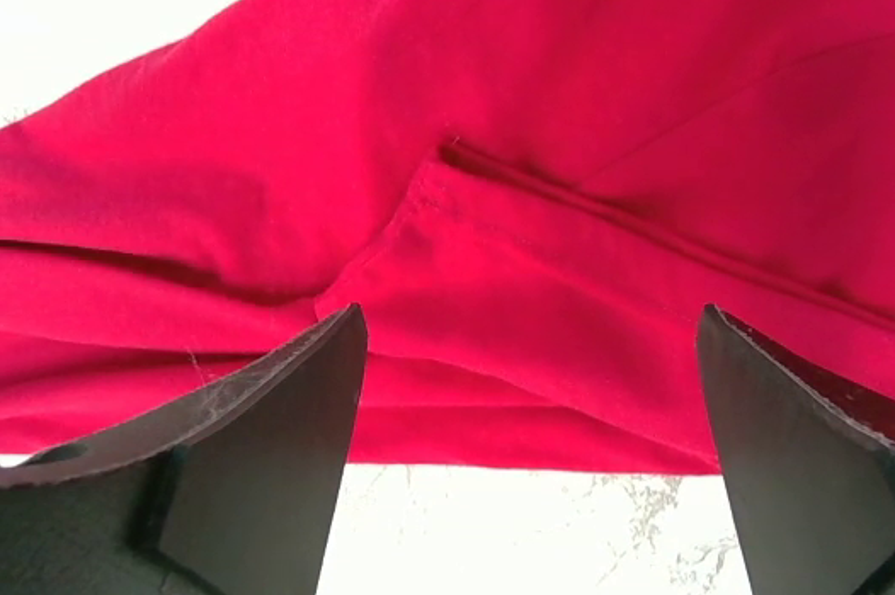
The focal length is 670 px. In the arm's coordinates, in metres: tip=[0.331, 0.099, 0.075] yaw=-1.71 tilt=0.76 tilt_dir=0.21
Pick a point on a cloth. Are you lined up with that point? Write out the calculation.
Cloth: pixel (667, 72)
Going straight down, the gripper lands at: (582, 279)
Gap right in the picture ≈ 0.022 m
Gap up in the picture ≈ 0.059 m
Picture right, in the arm's axes = (cos(yaw), sin(yaw)) = (cos(-1.71), sin(-1.71)) = (-0.139, -0.990)
Picture up, in the arm's axes = (-sin(yaw), cos(yaw)) = (0.990, -0.139)
Move = gap right * picture right + gap up * picture up = 0.022 * (-0.139, -0.990) + 0.059 * (0.990, -0.139) = (0.055, -0.030) m
New position = tip + move = (0.331, 0.099) + (0.055, -0.030) = (0.386, 0.069) m
Distance to move = sqrt(0.055^2 + (-0.030)^2) = 0.063 m
Lined up (within 0.02 m)? 0.063 >= 0.02, so no
